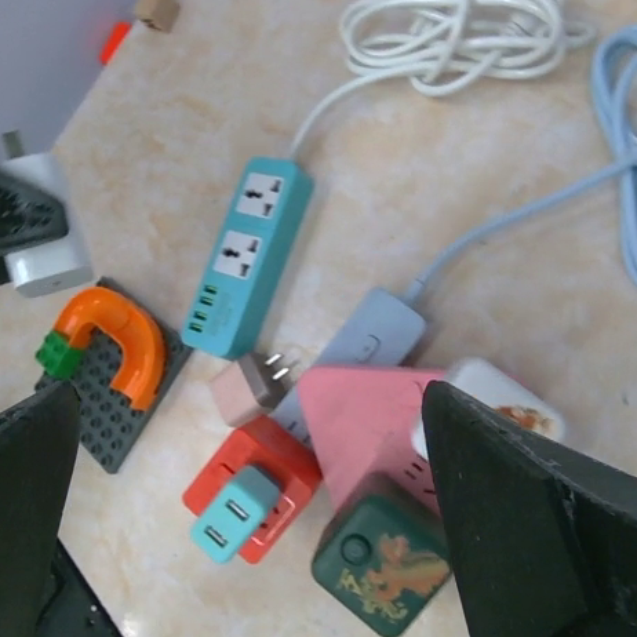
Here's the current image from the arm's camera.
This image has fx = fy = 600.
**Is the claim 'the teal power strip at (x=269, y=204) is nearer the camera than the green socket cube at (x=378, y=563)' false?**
Yes

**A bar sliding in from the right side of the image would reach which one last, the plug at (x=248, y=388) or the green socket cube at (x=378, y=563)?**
The plug

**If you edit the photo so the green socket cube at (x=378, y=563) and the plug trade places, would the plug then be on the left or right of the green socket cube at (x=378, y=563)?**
Right

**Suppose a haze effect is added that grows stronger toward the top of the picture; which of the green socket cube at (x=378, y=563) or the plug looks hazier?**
The plug

